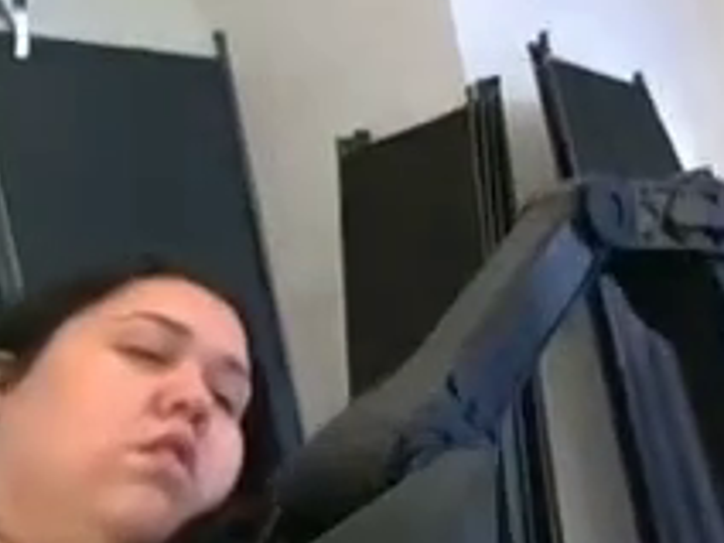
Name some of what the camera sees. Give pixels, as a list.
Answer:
- seated person (42,507)

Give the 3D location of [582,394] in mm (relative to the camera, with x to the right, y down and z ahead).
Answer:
(581, 325, 2879)

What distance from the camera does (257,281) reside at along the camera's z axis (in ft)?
7.02

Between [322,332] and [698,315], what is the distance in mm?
2643

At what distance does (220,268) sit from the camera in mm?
2091

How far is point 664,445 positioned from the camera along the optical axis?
278.5 centimetres

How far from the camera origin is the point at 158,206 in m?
2.03

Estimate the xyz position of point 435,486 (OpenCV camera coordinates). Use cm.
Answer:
(0.7, 1.9, 9.7)

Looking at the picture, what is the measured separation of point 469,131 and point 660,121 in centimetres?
81.6

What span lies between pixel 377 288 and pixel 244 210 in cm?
94.7

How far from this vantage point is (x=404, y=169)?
9.871 feet

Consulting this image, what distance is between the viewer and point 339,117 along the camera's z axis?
318.6 cm

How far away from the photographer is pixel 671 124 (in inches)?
134.31

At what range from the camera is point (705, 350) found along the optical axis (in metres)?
0.62
